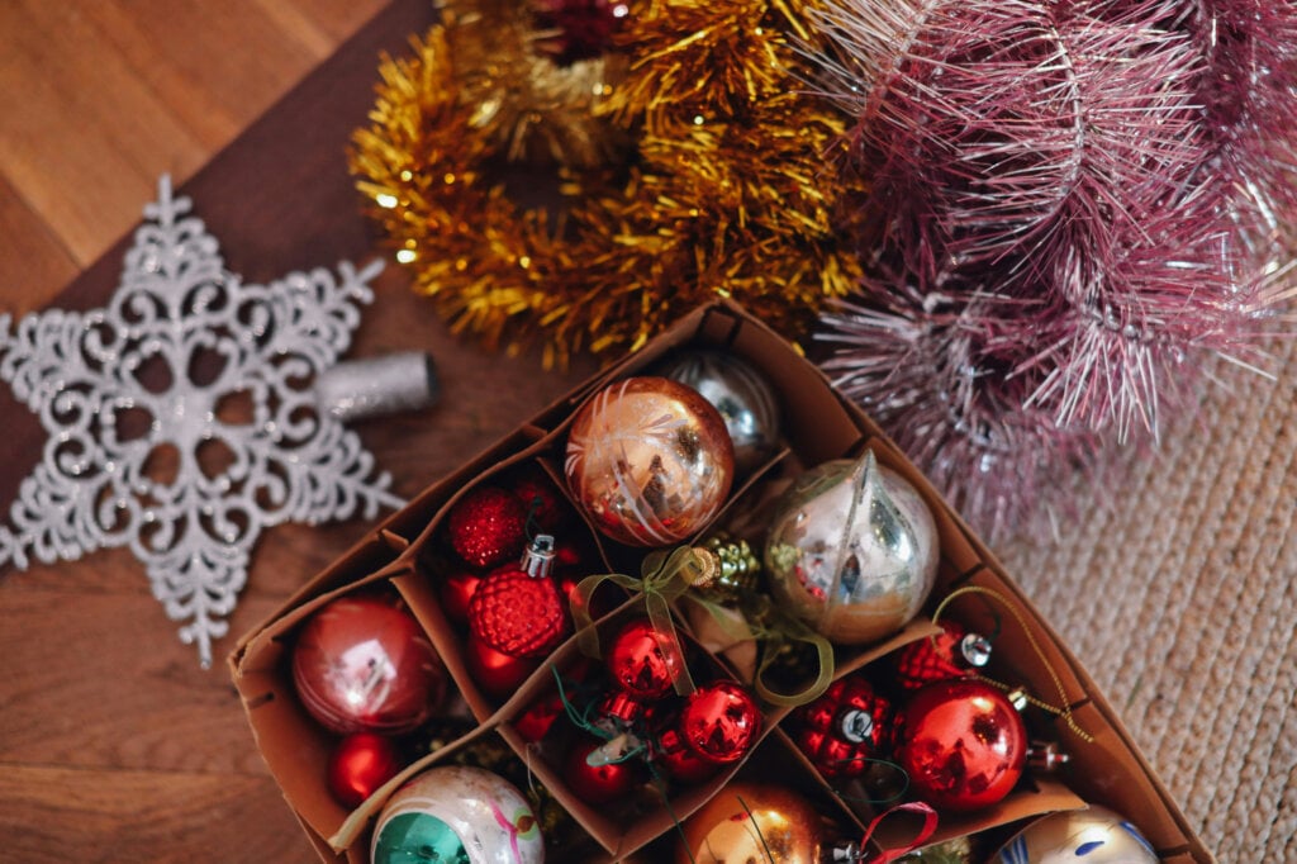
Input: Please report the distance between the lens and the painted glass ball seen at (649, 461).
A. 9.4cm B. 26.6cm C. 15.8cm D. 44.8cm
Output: D
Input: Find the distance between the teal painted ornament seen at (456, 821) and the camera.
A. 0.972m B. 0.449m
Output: B
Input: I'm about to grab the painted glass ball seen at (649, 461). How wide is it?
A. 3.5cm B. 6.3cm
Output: B
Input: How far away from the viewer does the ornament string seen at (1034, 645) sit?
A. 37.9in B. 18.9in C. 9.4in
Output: B
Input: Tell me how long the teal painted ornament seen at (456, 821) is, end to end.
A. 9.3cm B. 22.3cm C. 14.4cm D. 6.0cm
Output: D
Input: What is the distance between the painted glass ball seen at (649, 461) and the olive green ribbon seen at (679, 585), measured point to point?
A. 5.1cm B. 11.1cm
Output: A
